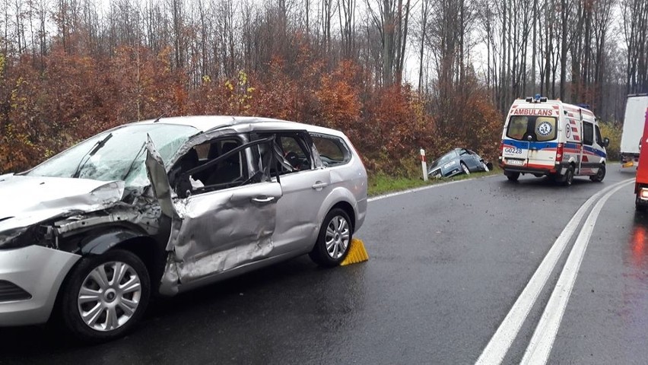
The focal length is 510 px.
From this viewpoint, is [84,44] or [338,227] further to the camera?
[84,44]

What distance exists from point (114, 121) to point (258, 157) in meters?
10.0

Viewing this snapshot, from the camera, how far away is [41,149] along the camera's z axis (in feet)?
37.4

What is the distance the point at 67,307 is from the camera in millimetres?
3613

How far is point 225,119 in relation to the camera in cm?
516

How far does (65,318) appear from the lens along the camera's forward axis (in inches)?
142

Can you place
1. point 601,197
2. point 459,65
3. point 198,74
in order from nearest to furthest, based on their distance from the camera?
point 601,197 < point 198,74 < point 459,65

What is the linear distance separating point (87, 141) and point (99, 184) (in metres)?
1.49

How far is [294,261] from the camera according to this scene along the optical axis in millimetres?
6422

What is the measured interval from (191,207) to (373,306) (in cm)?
195

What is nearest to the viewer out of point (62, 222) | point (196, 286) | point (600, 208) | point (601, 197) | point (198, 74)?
point (62, 222)

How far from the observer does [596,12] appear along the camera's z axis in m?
42.7

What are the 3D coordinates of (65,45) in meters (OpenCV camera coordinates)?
(-11.72, -6.21, 23.12)

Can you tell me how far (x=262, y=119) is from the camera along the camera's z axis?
5602mm

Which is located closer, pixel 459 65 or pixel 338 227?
pixel 338 227

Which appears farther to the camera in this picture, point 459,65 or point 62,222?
point 459,65

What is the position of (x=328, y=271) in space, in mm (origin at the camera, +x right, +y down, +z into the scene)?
(49, 1045, 5977)

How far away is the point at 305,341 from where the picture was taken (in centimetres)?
404

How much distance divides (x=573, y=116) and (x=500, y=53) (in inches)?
1084

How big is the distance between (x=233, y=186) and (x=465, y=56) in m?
26.0

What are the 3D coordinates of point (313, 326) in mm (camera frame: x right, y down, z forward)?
(-88, 1228, 4355)

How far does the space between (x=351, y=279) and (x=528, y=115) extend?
12.6m

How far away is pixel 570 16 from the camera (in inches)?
1572
